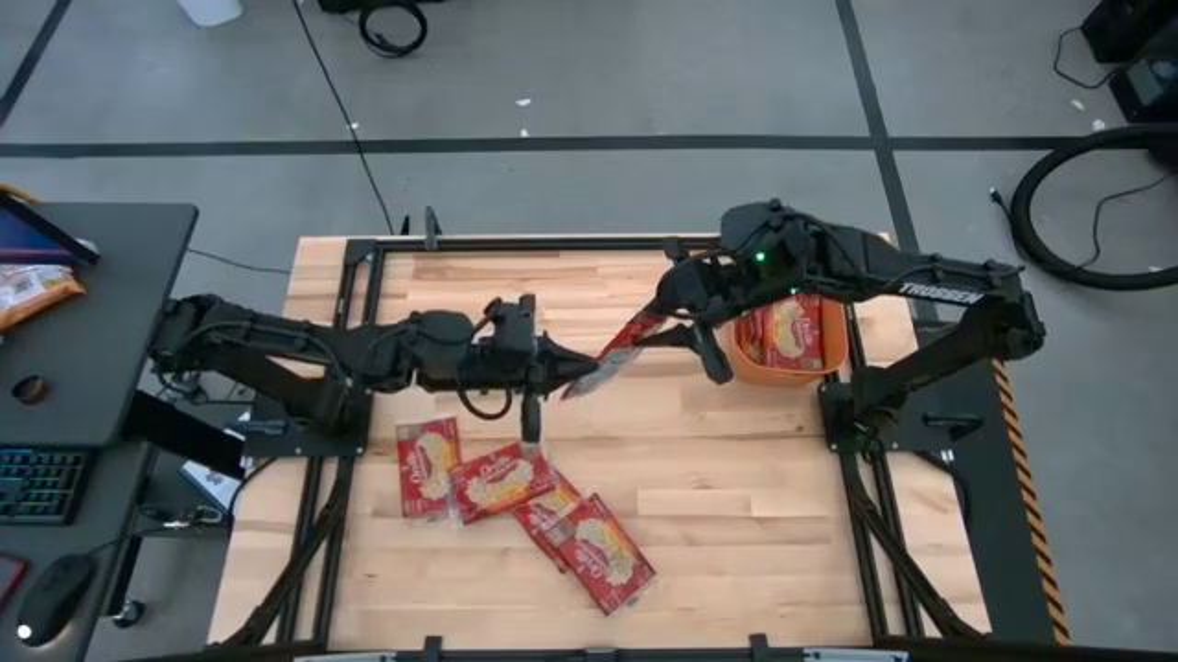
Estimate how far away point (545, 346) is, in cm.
69.4
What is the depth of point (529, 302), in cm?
72.4
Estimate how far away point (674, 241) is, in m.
0.697
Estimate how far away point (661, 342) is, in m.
0.691
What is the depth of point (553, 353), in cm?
70.5
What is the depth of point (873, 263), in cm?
60.5
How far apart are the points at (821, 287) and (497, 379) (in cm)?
36.7
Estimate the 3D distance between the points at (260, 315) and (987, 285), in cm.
79.8
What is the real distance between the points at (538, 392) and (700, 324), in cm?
20.4
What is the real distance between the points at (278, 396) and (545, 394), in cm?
41.6
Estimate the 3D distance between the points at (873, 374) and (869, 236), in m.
0.357
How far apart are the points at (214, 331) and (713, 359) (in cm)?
54.5
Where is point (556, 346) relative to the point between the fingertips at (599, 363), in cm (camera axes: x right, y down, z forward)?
-5.1, -2.1, -0.9
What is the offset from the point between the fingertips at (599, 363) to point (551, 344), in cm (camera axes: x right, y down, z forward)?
-5.8, -2.3, -1.5
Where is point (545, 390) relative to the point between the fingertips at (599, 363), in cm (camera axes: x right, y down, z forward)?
-6.3, 3.1, -2.9
